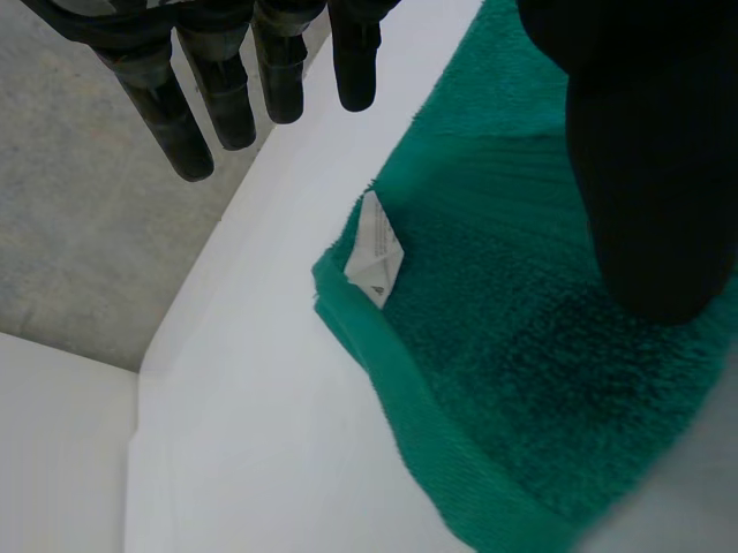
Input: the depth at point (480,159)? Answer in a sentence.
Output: The camera is 7.5 inches from point (480,159).
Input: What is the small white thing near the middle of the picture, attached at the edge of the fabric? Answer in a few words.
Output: A fabric care label
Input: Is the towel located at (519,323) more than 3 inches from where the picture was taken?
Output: yes
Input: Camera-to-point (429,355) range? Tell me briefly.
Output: 6.9 inches, roughly.
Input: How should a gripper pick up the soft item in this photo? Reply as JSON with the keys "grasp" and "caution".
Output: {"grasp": "pinch a folded edge or corner and lift slowly", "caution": "avoid pulling on the label"}
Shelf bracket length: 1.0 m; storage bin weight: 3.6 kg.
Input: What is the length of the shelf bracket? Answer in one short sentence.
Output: The shelf bracket is 1.0 m long.
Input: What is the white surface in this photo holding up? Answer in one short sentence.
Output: A green towel is lying on the white surface.
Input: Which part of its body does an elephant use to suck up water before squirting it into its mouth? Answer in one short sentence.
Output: An elephant uses its trunk to suck up water.
